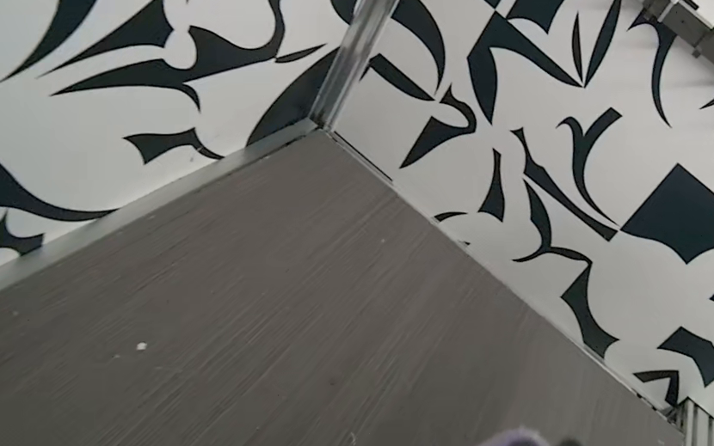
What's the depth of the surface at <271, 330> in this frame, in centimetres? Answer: 68.2
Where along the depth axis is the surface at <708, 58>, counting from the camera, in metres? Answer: 0.604
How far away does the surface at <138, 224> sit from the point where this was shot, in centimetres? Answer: 70.9
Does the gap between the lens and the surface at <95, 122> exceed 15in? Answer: yes
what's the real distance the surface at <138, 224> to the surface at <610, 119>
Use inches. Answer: 22.5
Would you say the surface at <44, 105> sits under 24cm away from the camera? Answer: no
